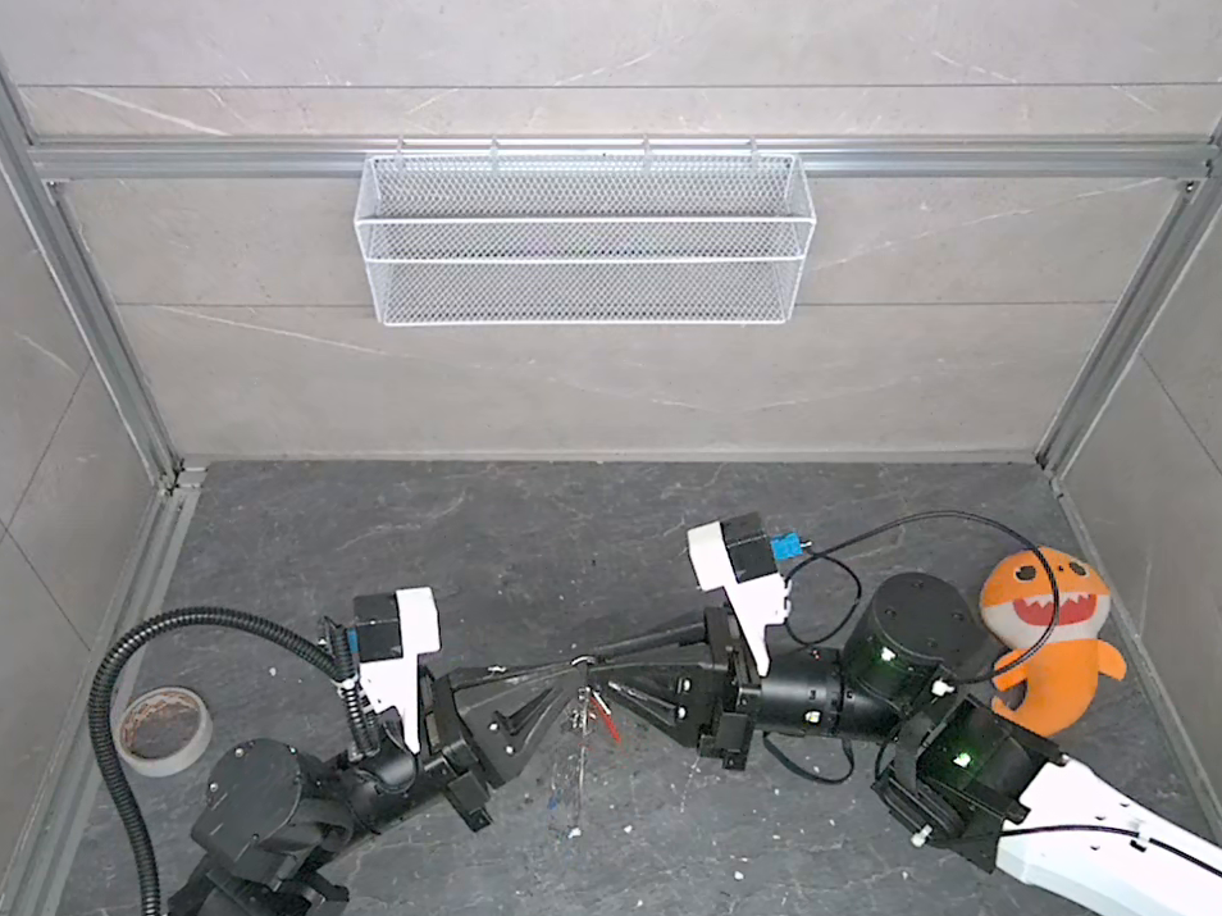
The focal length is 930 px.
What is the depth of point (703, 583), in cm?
54.9
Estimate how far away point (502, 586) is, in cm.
110.1
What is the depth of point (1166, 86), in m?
0.900
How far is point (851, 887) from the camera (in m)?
0.879
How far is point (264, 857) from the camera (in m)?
0.514
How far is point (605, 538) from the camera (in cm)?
114.3
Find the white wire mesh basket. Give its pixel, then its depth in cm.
(497, 259), 94.6 cm
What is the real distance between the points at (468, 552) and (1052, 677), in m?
0.658
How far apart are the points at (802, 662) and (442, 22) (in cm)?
65.9
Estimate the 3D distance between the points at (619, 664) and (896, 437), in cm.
80.5
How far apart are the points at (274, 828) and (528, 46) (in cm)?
72.1
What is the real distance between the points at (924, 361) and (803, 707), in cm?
72.3
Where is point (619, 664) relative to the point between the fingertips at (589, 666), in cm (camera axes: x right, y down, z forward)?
1.8, -0.4, -1.8
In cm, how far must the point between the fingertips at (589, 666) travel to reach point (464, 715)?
9.0
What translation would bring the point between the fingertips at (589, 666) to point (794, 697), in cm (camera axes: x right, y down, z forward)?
12.4, 1.5, -2.8
